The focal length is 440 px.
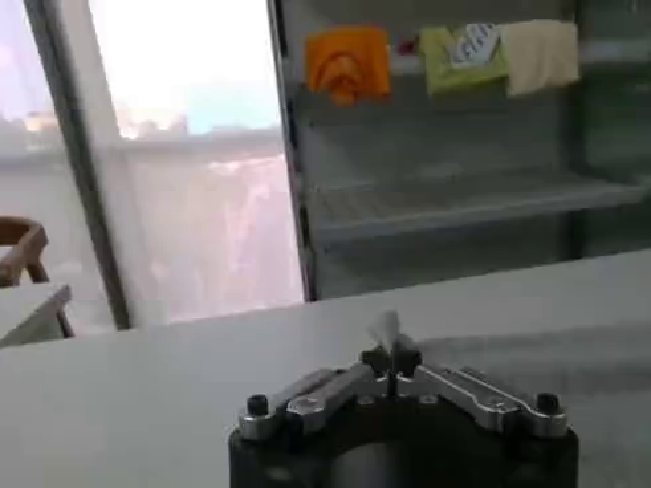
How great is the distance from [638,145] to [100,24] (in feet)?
5.420

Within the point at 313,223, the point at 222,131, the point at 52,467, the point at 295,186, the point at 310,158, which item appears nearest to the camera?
the point at 52,467

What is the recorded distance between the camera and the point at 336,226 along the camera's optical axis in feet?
3.452

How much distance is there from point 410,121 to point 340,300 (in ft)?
3.311

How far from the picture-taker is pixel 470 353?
0.366 metres

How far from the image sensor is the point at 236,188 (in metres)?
1.590

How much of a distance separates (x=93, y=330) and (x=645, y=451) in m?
1.847

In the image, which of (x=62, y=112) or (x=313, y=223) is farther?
(x=62, y=112)

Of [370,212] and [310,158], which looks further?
[310,158]

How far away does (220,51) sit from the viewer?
4.806ft

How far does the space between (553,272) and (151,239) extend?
4.741 ft

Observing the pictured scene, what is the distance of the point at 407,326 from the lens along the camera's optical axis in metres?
0.426

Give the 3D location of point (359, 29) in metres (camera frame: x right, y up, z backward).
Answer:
(0.076, 0.462, -0.943)

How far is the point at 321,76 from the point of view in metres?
0.945

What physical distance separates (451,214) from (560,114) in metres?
0.686

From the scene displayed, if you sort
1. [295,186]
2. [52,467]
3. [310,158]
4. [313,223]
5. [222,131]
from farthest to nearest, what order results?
[222,131] > [310,158] > [313,223] > [295,186] > [52,467]

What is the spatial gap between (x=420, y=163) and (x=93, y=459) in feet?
4.151

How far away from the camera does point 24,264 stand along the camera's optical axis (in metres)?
1.154

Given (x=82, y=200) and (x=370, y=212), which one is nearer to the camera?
(x=370, y=212)

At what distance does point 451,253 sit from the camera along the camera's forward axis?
1.462 m

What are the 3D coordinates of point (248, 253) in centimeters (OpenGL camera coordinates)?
(-28.2, -3.7, -165.7)

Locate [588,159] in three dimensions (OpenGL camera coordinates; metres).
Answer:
(0.840, 0.270, -1.330)

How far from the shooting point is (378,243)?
1.433 meters
